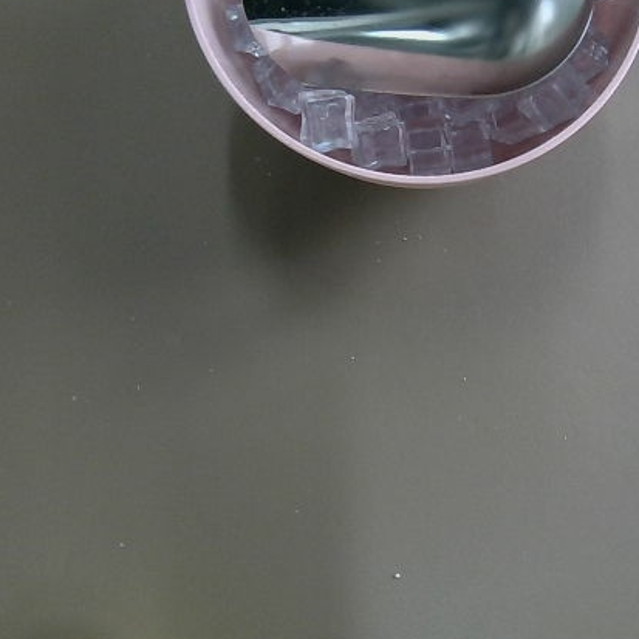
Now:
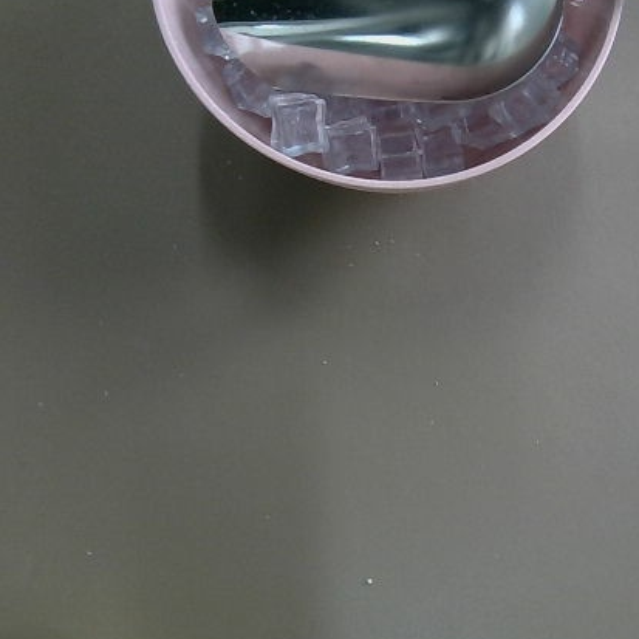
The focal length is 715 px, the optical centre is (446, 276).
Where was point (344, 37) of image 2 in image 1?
[373, 33]
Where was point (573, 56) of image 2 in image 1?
[603, 49]
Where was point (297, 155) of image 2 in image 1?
[327, 151]
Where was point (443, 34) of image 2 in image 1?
[472, 29]
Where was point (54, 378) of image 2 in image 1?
[88, 372]
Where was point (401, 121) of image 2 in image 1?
[430, 116]
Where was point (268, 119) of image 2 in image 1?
[298, 116]
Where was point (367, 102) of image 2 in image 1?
[396, 98]
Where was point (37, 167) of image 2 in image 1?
[71, 165]
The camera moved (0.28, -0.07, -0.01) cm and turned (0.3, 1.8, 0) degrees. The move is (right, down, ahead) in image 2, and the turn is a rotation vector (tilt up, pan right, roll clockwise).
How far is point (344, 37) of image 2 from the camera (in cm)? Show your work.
Match in image 1: (373, 33)
Lens distortion: small
Without the rotation = (373, 33) rotated by (-0.3, -1.8, 0) degrees = (350, 36)
Parallax in x = 350 - 344 = 6 px, too small to triangulate
Depth ≈ 30.1 cm
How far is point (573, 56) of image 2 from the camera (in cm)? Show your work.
Match in image 1: (603, 49)
Lens distortion: small
Without the rotation = (603, 49) rotated by (-0.3, -1.8, 0) degrees = (579, 55)
Parallax in x = 579 - 573 = 6 px, too small to triangulate
Depth ≈ 32.5 cm
